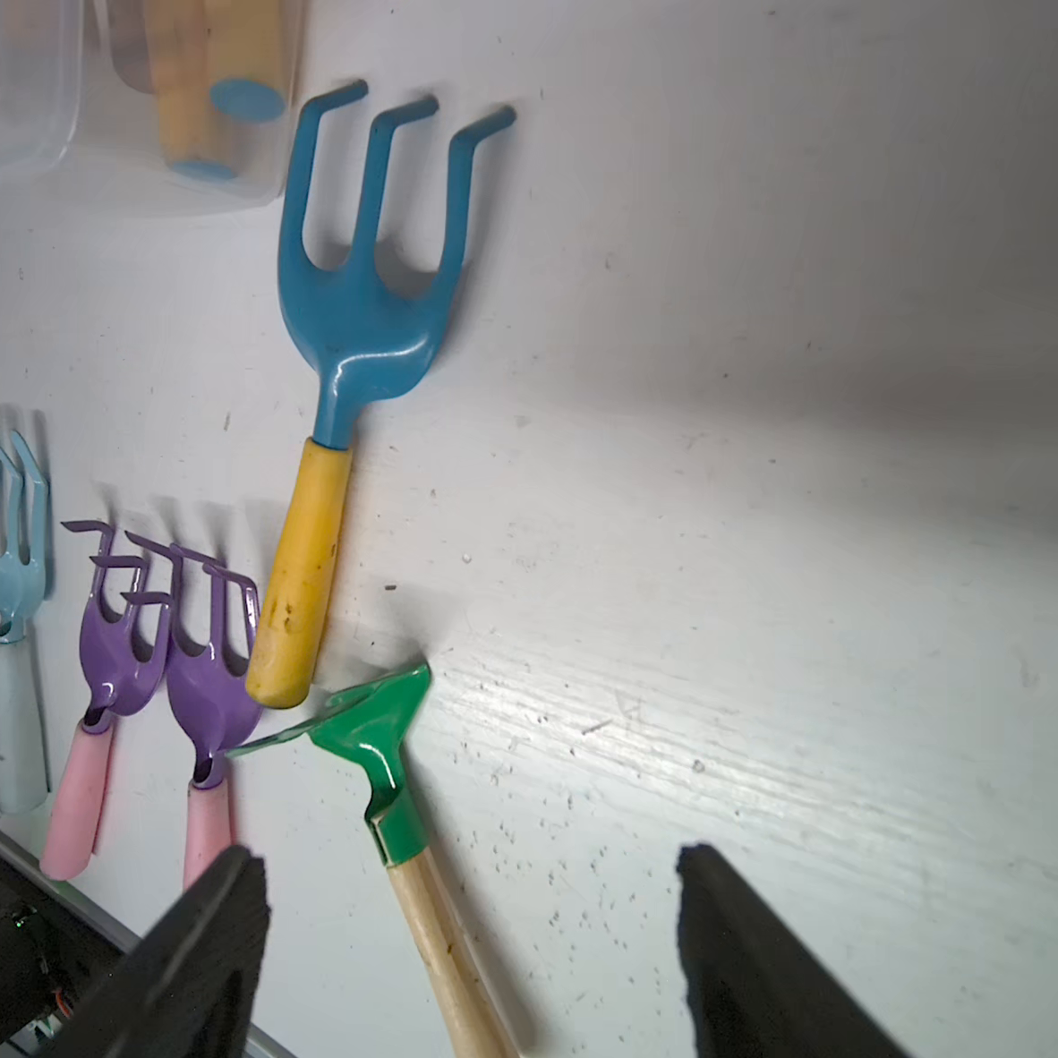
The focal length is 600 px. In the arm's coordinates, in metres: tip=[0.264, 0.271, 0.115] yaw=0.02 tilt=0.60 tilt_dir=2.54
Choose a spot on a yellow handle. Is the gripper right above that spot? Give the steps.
Yellow handle: at (295, 610)
Spot straight below the gripper: (630, 667)
Gap right in the picture ≈ -0.119 m
Gap up in the picture ≈ 0.007 m
Picture right, in the arm's axes = (cos(yaw), sin(yaw)) = (cos(0.02), sin(0.02)) = (1.000, 0.020)
Picture up, in the arm's axes = (-sin(yaw), cos(yaw)) = (-0.020, 1.000)
Move = gap right * picture right + gap up * picture up = -0.119 * (1.000, 0.020) + 0.007 * (-0.020, 1.000) = (-0.119, 0.005) m
Goal = tip + move = (0.264, 0.271) + (-0.119, 0.005) = (0.145, 0.276) m
Distance to move = sqrt((-0.119)^2 + 0.005^2) = 0.119 m
Lined up (within 0.02 m)? 0.119 >= 0.02, so no
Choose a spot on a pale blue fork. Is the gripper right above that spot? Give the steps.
Pale blue fork: at (15, 568)
Spot straight below the gripper: (630, 667)
Gap right in the picture ≈ -0.349 m
Gap up in the picture ≈ -0.002 m
Picture right, in the arm's axes = (cos(yaw), sin(yaw)) = (cos(0.02), sin(0.02)) = (1.000, 0.020)
Picture up, in the arm's axes = (-sin(yaw), cos(yaw)) = (-0.020, 1.000)
Move = gap right * picture right + gap up * picture up = -0.349 * (1.000, 0.020) + (-0.002) * (-0.020, 1.000) = (-0.349, -0.009) m
Goal = tip + move = (0.264, 0.271) + (-0.349, -0.009) = (-0.085, 0.262) m
Distance to move = sqrt((-0.349)^2 + (-0.009)^2) = 0.349 m
Lined up (within 0.02 m)? 0.349 >= 0.02, so no
